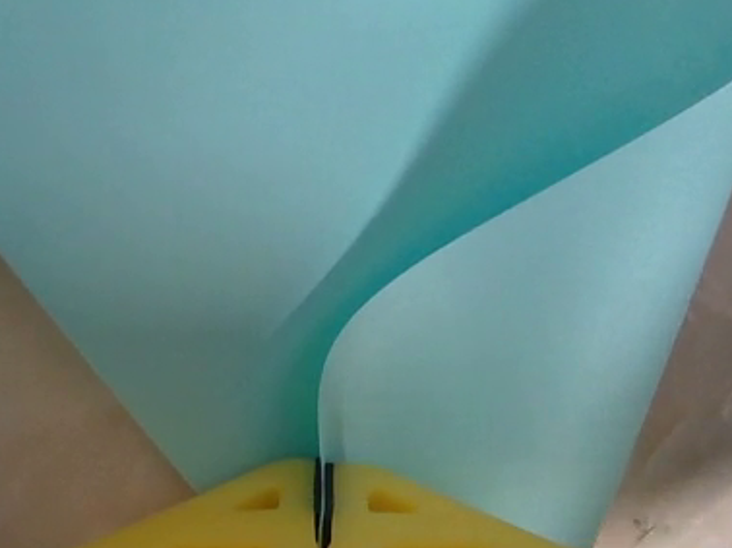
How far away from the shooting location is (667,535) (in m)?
0.144

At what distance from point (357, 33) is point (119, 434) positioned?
0.165 feet

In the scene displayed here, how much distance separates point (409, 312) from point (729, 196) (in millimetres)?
63

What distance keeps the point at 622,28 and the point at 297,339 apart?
6.0 cm

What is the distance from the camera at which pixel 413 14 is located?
0.279ft

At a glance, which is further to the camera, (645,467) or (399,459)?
(645,467)

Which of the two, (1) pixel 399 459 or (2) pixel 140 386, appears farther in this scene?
(1) pixel 399 459

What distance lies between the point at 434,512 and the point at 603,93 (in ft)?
0.196

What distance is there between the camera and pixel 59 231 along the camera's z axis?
71 millimetres

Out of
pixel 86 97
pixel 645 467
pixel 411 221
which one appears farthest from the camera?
pixel 645 467

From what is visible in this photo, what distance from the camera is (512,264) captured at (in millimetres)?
103

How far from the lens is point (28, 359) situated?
74 mm

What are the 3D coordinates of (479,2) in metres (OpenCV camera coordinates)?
(0.013, -0.032, 0.089)

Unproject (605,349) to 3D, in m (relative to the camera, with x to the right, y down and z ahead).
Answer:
(0.036, 0.011, 0.118)

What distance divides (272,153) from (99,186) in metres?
0.018

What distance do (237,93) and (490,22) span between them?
1.32 inches

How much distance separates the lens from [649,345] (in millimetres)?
124

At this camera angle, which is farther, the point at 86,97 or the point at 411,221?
the point at 411,221

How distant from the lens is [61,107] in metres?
0.068

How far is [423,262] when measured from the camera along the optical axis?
95 millimetres

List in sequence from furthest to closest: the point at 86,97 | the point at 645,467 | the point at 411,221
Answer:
the point at 645,467 > the point at 411,221 > the point at 86,97

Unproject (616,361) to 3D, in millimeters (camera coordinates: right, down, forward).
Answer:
(38, 13, 120)

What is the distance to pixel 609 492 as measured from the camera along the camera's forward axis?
0.130 meters
